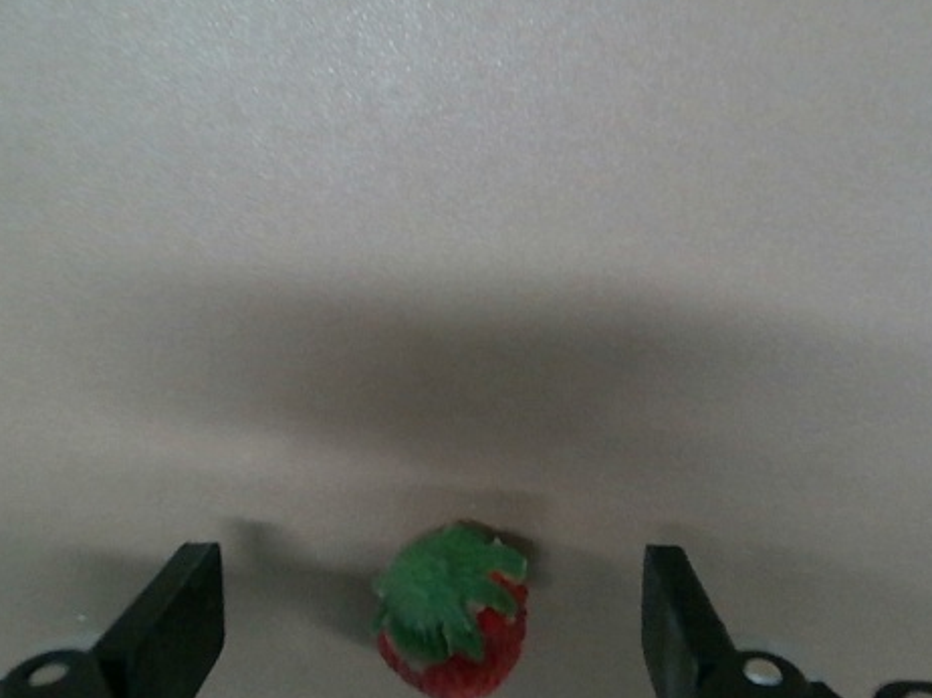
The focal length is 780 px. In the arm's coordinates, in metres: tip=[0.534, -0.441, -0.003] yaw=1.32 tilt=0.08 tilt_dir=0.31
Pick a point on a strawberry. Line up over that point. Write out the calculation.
Strawberry: at (450, 616)
Spot straight below the gripper: (433, 568)
Gap right in the picture ~ 0.003 m
Gap up in the picture ~ -0.001 m
Picture right, in the arm's axes = (cos(yaw), sin(yaw)) = (cos(1.32), sin(1.32)) = (0.248, 0.969)
Picture up, in the arm's axes = (-sin(yaw), cos(yaw)) = (-0.969, 0.248)
Move = gap right * picture right + gap up * picture up = 0.003 * (0.248, 0.969) + (-0.001) * (-0.969, 0.248) = (0.002, 0.003) m
Goal = tip + move = (0.534, -0.441) + (0.002, 0.003) = (0.536, -0.438) m
Length of the move = sqrt(0.002**2 + 0.003**2) = 0.004 m
Lined up before the move (within 0.02 m)? 0.004 < 0.02, so yes
